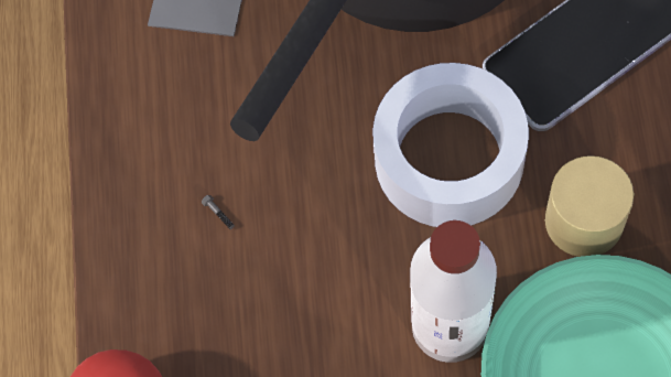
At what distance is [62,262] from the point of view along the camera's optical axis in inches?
74.31

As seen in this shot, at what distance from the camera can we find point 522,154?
3.324 ft

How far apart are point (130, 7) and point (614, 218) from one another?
1.367 ft

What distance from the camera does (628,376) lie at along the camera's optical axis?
0.994m

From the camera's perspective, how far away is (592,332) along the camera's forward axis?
1.007 meters

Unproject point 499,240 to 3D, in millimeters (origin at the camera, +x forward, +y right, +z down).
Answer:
(1041, 119, 38)

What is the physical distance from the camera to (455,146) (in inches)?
42.16

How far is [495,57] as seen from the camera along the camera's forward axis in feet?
3.567

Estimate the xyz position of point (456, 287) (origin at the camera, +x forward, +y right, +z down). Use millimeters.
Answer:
(880, 74, 61)

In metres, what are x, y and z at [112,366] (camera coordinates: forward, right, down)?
(0.956, -0.150, 0.120)

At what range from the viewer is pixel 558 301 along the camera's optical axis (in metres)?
1.008

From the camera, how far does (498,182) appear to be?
1.006 meters

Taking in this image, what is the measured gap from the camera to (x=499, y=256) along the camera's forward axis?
1.037m
